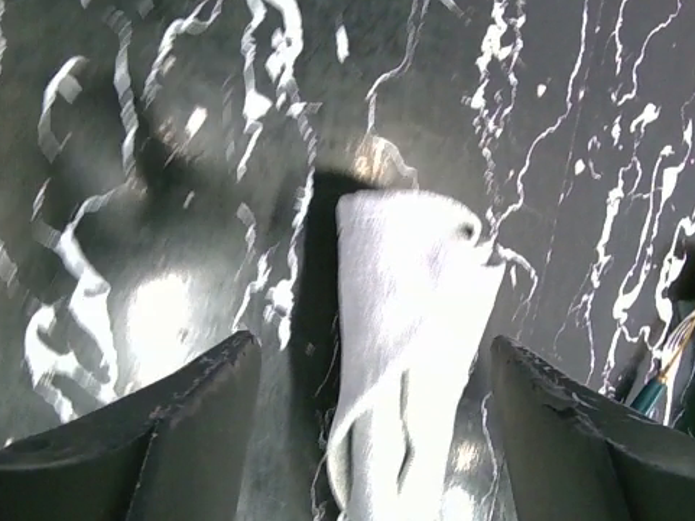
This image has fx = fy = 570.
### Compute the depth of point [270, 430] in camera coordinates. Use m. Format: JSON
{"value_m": 0.24}

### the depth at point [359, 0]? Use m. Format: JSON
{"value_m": 0.20}

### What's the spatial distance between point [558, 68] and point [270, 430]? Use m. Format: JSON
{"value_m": 0.21}

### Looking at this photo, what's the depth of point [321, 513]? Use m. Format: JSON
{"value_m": 0.26}

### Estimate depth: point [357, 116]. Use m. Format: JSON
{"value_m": 0.21}

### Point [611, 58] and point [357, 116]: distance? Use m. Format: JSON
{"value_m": 0.14}

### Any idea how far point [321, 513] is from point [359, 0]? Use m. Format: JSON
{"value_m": 0.22}

